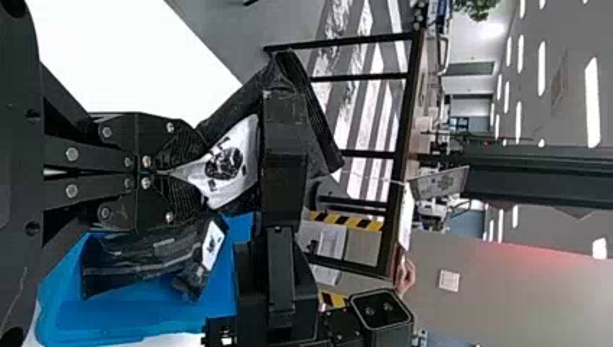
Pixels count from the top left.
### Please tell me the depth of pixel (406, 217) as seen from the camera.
1.35 metres.

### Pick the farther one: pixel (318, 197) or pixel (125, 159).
Pixel (318, 197).

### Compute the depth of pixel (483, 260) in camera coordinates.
2.13 metres.

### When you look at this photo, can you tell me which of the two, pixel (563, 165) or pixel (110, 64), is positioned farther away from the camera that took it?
Pixel (563, 165).

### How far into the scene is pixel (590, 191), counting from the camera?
1.44 metres.

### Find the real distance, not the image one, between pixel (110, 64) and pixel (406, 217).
1.23 metres.

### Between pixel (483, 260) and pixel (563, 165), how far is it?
0.90 metres.

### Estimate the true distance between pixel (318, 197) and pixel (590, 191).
1.96 metres.

